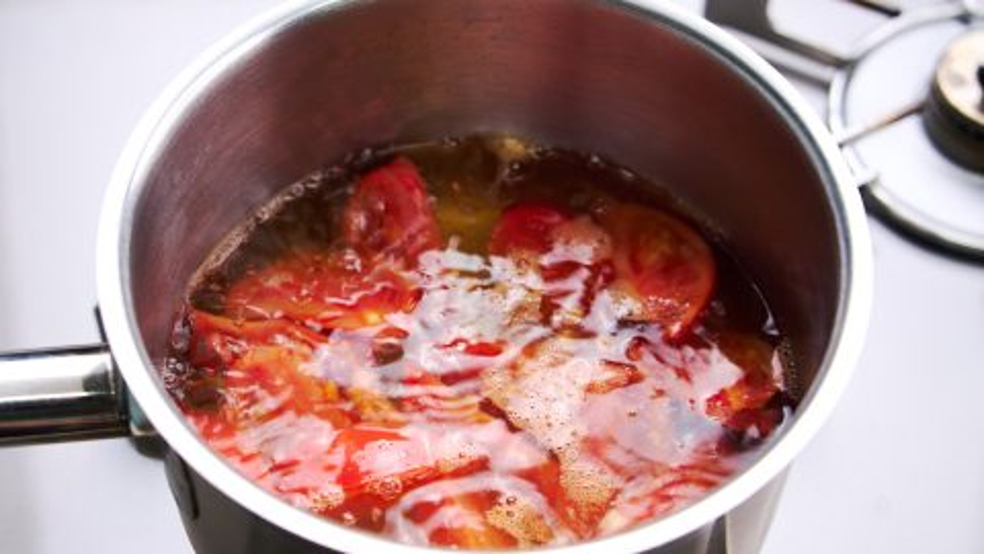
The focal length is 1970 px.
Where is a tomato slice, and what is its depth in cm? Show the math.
Pixel: (320, 292)
Edge pixels: (228, 292), (417, 292)
Span in the image = 417 - 228 = 189 px
Actual span ≈ 5.0 cm
Depth = focal length * actual span / span in the image = 1970 * 5.0 / 189 = 52.1 cm
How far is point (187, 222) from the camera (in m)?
0.512
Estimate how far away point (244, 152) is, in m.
0.531
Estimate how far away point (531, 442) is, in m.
0.485
